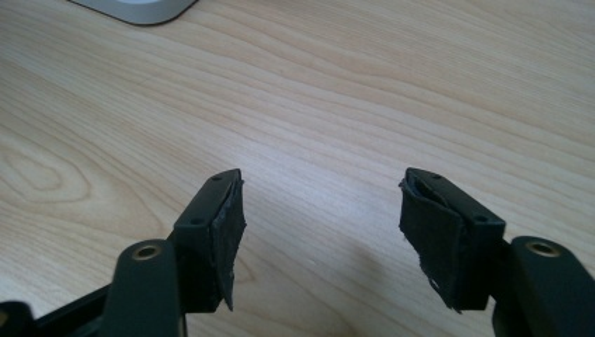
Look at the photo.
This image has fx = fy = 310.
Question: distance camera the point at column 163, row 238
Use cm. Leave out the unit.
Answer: 11.7

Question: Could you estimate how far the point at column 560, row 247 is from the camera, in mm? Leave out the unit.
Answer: 63

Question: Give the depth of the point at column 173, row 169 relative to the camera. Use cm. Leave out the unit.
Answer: 13.3

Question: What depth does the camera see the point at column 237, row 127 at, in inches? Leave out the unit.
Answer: 5.8

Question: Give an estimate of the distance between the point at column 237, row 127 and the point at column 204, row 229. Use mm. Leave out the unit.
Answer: 91

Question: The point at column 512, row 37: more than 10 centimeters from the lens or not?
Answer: Yes

